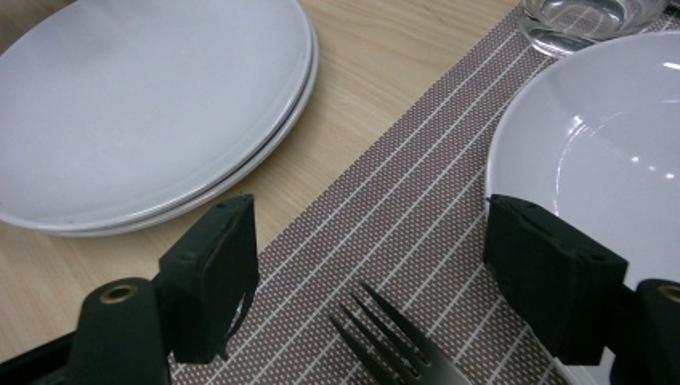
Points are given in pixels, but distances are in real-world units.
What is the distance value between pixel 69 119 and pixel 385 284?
20.7 centimetres

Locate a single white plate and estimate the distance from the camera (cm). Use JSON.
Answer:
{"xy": [608, 151], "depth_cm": 15.8}

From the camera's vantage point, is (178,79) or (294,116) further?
(178,79)

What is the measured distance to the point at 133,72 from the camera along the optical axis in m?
0.224

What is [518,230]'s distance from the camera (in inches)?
3.26

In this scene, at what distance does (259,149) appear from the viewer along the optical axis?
0.164 metres

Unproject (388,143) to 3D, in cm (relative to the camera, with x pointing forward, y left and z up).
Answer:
(18.0, -2.6, 2.5)

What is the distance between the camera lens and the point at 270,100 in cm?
18.1

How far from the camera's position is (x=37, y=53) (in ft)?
0.740

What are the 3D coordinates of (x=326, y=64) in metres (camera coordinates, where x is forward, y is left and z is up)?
(0.215, 0.008, 0.079)

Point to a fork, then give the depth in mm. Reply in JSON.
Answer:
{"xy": [392, 344], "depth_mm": 133}

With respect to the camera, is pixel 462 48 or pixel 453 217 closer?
pixel 453 217

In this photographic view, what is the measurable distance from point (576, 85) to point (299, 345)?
6.90 inches

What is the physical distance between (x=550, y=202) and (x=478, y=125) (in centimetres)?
5.3

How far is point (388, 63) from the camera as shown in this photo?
0.687 ft

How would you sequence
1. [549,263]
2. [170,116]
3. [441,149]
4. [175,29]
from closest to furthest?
[549,263], [441,149], [170,116], [175,29]

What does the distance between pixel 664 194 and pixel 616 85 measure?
0.058 m

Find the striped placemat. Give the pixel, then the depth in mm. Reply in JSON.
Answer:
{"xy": [401, 217], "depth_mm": 159}

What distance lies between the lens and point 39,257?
170 mm

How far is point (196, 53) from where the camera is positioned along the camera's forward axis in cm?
22.5
